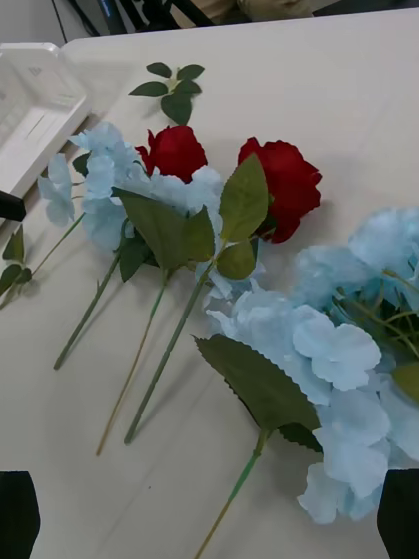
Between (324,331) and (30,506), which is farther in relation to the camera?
(324,331)

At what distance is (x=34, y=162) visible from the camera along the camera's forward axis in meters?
0.651

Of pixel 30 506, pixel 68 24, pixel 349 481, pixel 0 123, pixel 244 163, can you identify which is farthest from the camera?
pixel 68 24

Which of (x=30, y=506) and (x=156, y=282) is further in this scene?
(x=156, y=282)

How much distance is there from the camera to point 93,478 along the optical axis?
0.366 meters

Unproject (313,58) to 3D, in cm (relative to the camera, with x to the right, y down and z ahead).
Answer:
(12.8, -27.2, 48.9)

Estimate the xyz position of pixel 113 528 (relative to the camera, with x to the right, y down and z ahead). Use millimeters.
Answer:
(-84, 217, 333)

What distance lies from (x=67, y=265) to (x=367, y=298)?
407mm

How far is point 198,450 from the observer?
0.329m

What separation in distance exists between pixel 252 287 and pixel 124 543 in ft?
0.802

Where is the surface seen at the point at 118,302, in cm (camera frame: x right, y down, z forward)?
(-10.7, 2.7, 45.8)

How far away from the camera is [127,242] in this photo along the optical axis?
442mm

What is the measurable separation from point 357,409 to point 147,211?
22.9 cm

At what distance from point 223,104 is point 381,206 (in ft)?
0.934

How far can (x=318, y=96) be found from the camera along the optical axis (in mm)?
454

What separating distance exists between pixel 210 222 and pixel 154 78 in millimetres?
458

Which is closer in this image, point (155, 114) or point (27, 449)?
point (27, 449)

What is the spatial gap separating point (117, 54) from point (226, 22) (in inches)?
31.99

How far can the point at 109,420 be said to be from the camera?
0.387 metres

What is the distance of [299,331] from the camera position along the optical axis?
0.773 feet

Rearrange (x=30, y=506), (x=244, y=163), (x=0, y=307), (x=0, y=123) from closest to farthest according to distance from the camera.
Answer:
(x=30, y=506)
(x=244, y=163)
(x=0, y=307)
(x=0, y=123)

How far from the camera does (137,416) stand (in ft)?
1.214

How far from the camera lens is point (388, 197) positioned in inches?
13.89
